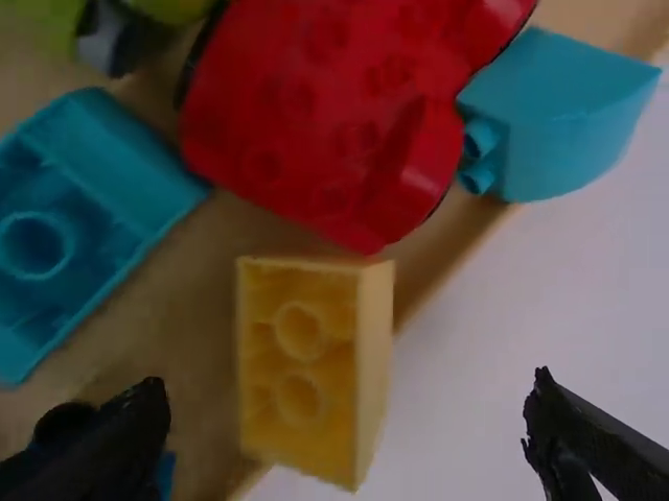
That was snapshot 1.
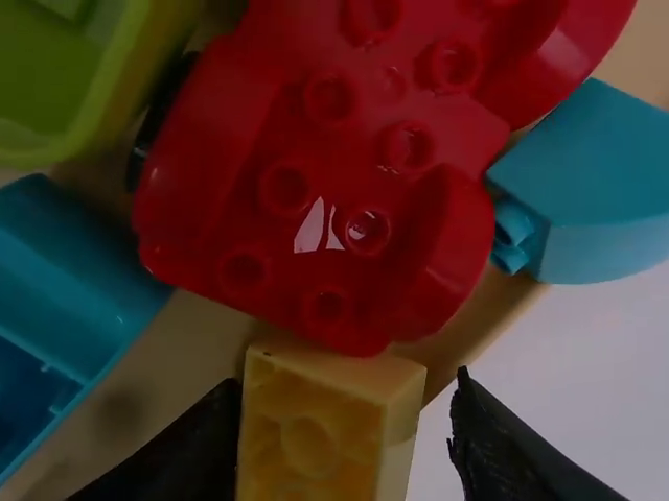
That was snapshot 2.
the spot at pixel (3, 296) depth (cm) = 6.1
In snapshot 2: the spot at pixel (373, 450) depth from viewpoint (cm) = 7.0
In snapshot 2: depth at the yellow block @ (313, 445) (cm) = 7.3
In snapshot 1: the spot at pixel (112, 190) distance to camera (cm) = 8.1
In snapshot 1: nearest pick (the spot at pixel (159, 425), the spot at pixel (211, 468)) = spot at pixel (159, 425)
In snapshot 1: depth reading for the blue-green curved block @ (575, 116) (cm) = 8.9
